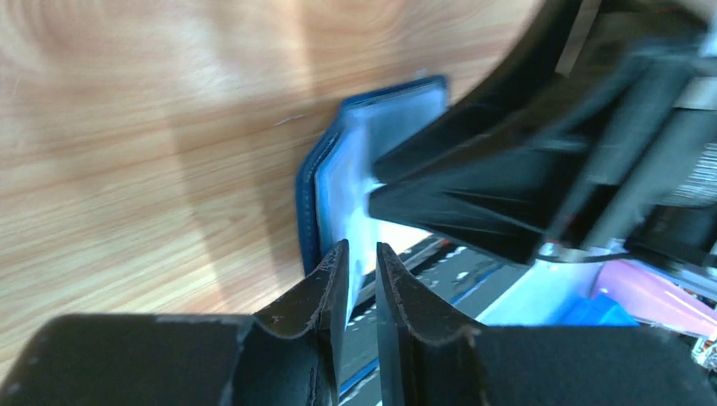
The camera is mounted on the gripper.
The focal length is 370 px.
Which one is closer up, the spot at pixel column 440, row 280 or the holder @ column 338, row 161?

The holder @ column 338, row 161

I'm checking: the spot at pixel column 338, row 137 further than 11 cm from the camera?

Yes

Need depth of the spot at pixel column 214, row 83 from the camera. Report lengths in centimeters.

14 cm

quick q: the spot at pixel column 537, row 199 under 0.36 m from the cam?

Yes

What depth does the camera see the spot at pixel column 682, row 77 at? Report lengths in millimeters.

98 mm

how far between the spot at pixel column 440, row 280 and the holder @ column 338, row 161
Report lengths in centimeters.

18 cm

